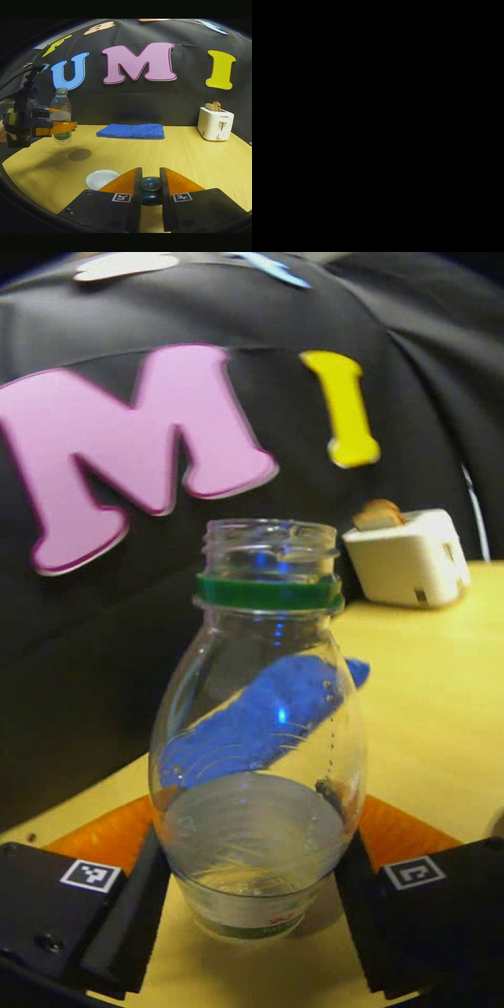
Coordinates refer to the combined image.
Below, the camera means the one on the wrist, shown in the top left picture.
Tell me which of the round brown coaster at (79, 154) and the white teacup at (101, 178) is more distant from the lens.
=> The round brown coaster.
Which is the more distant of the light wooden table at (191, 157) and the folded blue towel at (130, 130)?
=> The folded blue towel.
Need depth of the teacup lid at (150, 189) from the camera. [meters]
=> Roughly 0.092 m.
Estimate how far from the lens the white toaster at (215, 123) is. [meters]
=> Roughly 0.308 m.
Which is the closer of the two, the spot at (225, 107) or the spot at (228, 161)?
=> The spot at (228, 161).
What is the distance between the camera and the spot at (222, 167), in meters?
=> Roughly 0.187 m.
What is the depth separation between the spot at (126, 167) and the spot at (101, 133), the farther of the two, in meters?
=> Roughly 0.245 m.
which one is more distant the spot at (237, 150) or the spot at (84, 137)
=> The spot at (84, 137).
